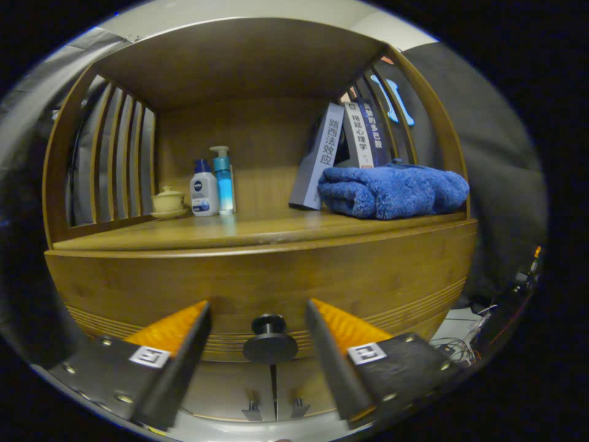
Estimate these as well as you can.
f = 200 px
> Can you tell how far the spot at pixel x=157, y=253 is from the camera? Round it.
0.12m
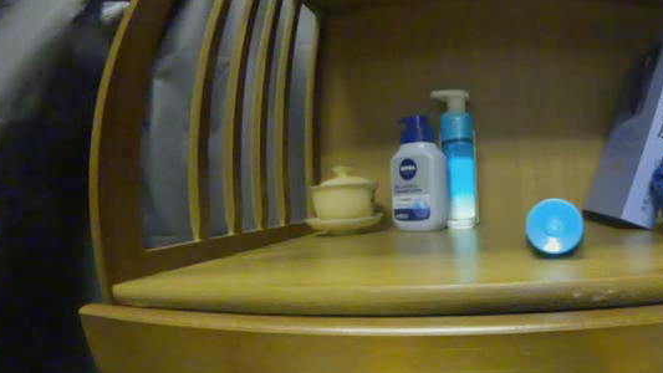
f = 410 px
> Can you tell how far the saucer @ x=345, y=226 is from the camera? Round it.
0.43m
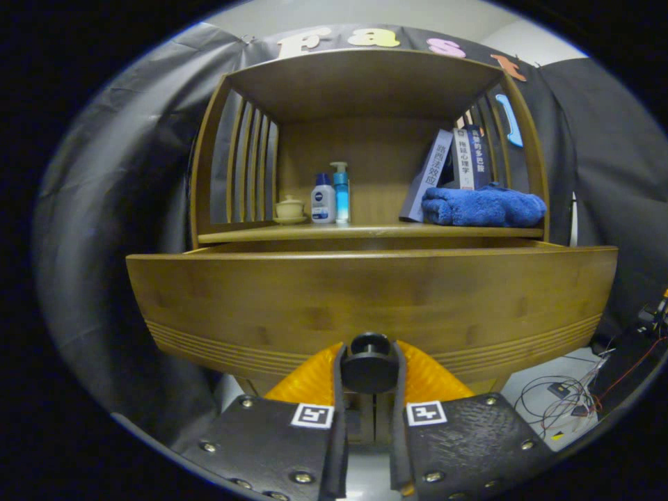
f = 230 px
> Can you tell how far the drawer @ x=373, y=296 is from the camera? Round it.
0.14m
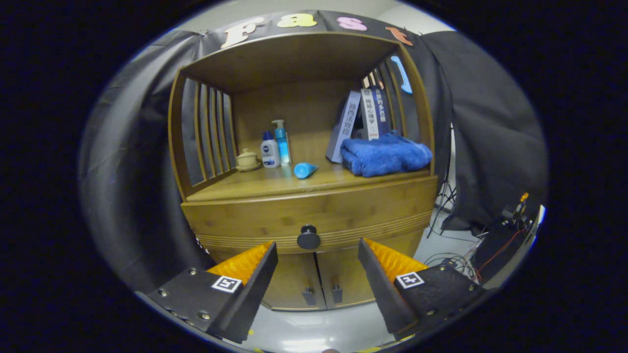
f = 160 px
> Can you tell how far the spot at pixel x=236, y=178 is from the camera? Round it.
0.39m
